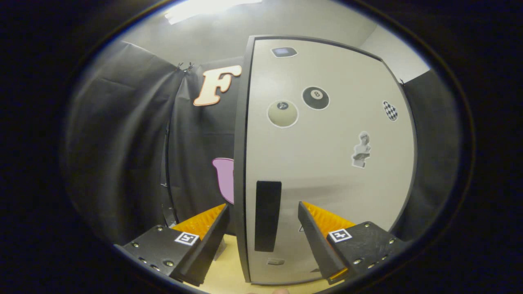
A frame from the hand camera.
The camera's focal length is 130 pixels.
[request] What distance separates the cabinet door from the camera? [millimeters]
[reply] 177 millimeters
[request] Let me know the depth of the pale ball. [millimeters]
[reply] 186 millimeters
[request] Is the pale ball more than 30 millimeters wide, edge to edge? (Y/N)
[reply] Y
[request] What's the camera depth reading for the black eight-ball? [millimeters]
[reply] 181 millimeters
